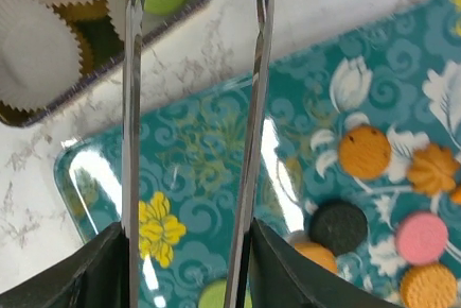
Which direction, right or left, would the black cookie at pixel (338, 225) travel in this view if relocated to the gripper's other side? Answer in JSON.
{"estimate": "left"}
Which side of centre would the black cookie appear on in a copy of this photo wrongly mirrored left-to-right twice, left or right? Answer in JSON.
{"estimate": "right"}
